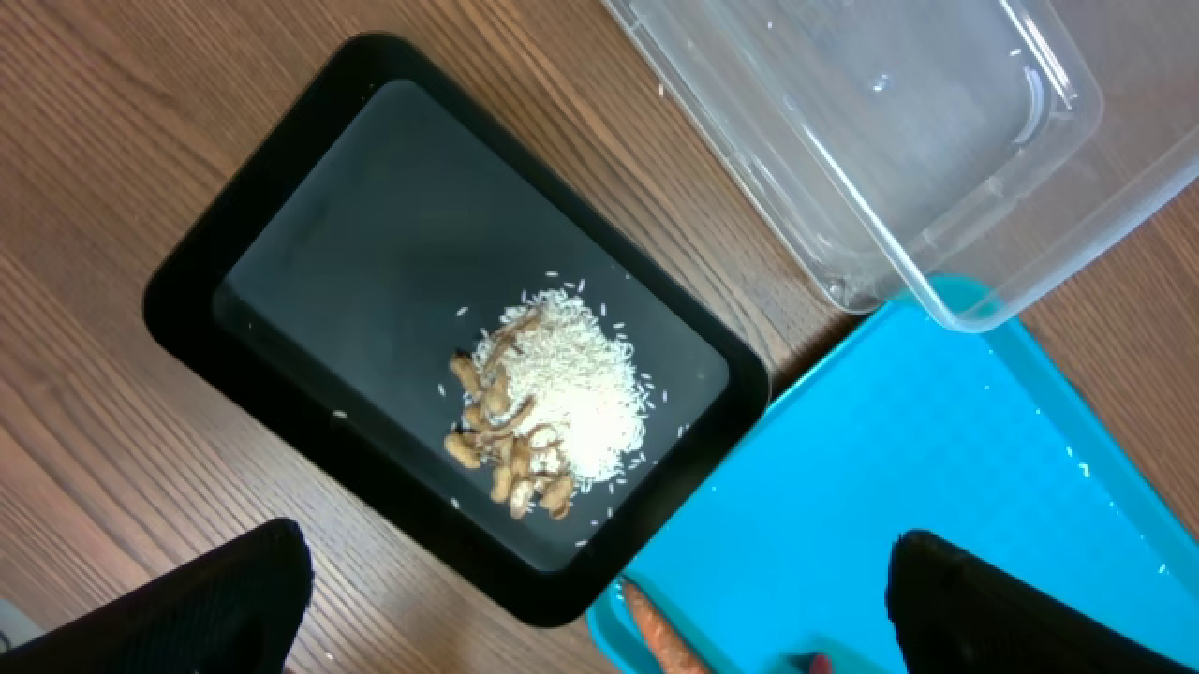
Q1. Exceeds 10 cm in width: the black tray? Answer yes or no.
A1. Yes

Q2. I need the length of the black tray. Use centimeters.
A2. 27.1 cm

